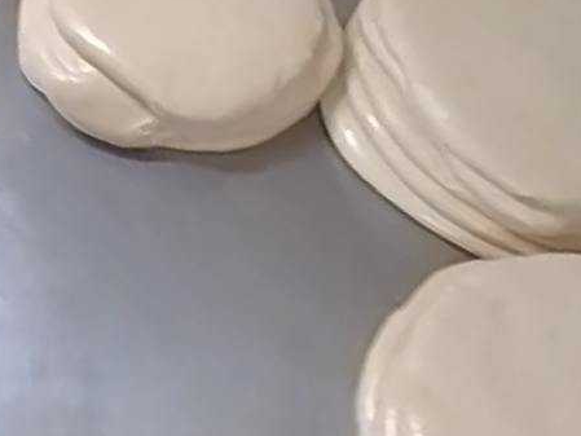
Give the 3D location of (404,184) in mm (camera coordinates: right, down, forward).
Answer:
(92, -31, 819)

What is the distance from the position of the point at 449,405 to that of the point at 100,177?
0.318 meters

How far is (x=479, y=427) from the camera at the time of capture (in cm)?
65.2

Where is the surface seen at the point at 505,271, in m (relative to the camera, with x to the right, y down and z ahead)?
(0.153, 0.036, 0.735)

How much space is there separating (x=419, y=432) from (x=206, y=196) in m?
0.259

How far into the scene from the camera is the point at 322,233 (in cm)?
80.5

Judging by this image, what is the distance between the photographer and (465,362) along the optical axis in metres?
0.661

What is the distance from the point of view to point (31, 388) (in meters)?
0.677

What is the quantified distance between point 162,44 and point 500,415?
379 mm

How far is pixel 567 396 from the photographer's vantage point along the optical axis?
26.11 inches

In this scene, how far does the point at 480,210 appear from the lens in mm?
792

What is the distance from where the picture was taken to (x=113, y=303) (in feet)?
2.319

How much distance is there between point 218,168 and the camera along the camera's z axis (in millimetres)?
806

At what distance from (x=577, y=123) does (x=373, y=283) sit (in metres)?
0.202

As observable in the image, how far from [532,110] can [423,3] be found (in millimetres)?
150

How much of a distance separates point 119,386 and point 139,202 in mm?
151

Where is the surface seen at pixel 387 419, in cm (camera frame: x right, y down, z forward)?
(6.0, 13.2, 66.1)

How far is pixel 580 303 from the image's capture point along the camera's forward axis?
704 mm
